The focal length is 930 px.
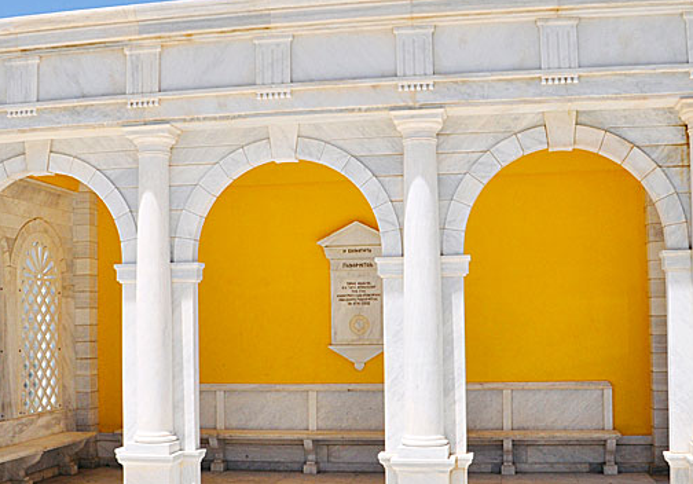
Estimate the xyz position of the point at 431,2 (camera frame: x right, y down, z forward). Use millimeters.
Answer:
(675, -1918, 7457)

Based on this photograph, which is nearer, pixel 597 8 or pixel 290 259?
pixel 597 8

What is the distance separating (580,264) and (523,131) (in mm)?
4068

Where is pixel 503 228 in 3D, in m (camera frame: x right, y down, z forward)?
(1.93, -0.16, 11.43)

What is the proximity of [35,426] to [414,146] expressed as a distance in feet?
20.1

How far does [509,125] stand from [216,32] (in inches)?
100

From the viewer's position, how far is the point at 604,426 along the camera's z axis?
36.0ft

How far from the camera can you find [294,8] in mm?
7572

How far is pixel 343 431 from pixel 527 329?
2.56 m

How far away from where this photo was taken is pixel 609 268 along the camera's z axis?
36.7 ft

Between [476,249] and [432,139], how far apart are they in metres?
4.15

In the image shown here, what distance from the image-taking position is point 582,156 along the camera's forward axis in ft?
36.9

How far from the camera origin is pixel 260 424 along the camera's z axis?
1152 centimetres

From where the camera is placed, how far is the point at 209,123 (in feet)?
25.6

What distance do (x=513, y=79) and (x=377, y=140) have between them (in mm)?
1198

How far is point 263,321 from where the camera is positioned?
11.8m

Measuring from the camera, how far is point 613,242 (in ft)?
36.8

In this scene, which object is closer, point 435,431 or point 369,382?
point 435,431

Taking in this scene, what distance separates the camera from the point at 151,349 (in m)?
7.77

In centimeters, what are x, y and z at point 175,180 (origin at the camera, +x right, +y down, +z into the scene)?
(-148, -53, 800)

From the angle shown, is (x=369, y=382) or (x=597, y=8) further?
(x=369, y=382)
